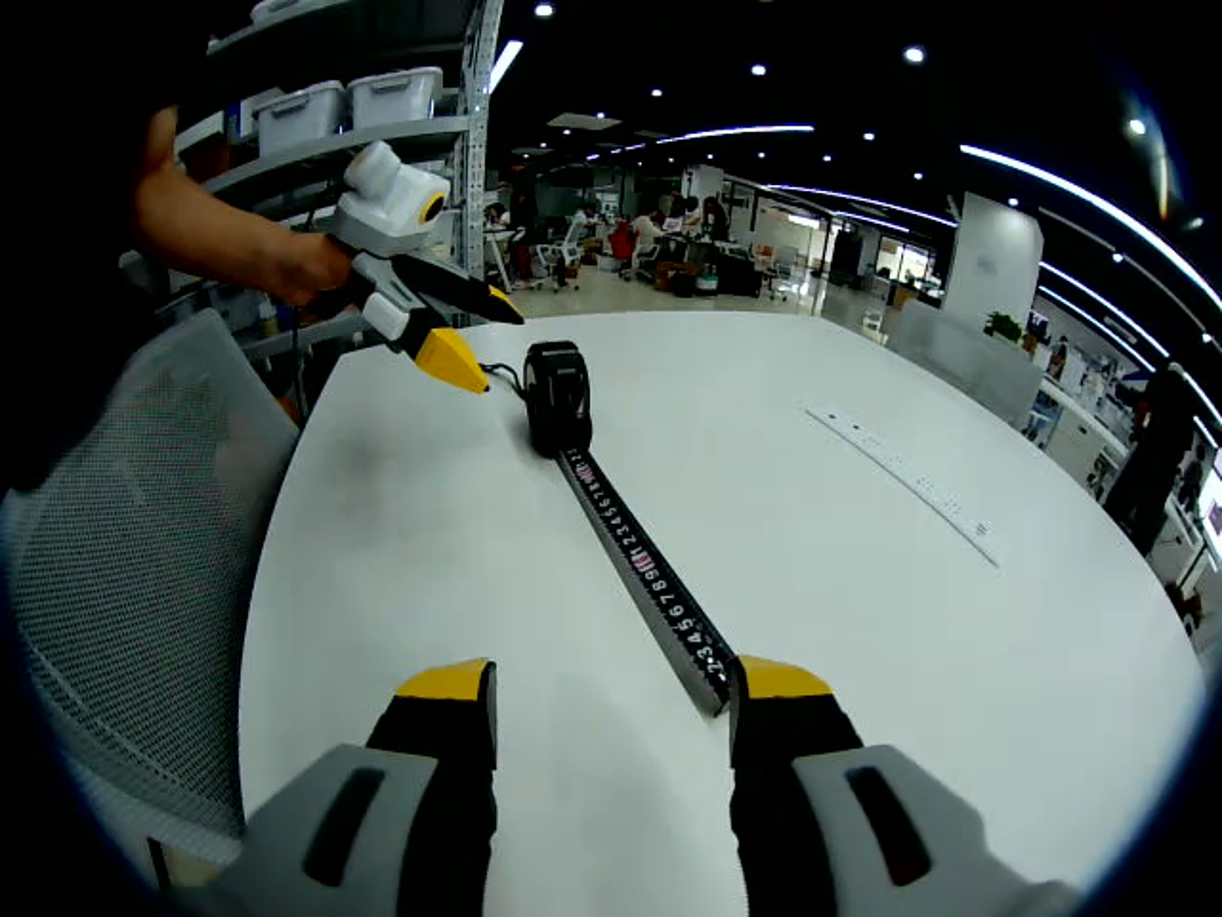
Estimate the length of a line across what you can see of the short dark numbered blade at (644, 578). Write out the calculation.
Real size ≈ 2.8 cm
Opposite edges: (629, 589), (669, 563)
Size in the image = √((669 − 629)² + (589 − 563)²) = 48 px
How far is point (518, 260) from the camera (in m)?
4.03
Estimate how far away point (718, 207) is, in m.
4.58
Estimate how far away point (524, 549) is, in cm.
25.5
